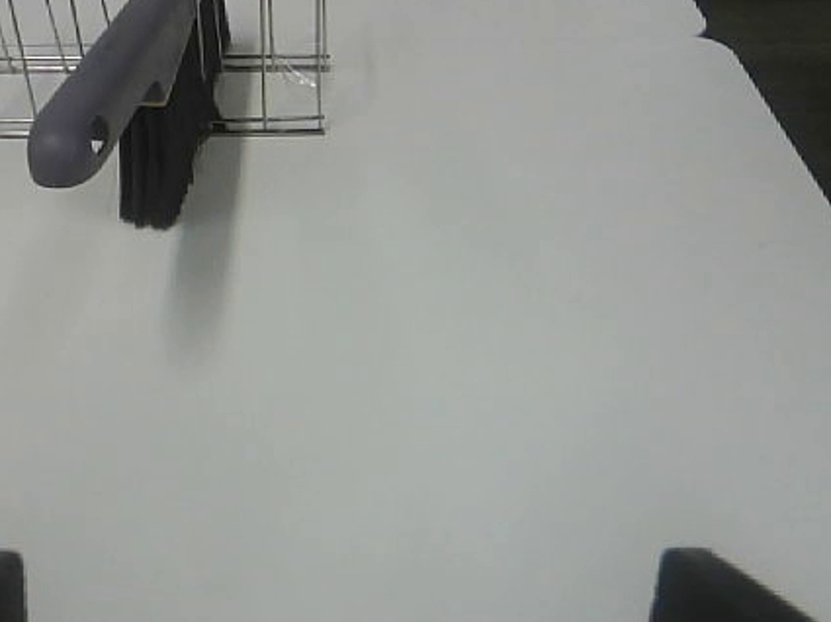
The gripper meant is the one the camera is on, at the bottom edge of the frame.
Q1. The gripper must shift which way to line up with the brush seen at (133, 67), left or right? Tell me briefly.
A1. Left, as far as I can tell.

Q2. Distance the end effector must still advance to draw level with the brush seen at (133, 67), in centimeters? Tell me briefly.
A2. Around 34.7 cm forward.

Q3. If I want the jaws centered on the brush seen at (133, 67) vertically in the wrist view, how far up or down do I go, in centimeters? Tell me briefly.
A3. Estimate: 4.0 cm up.

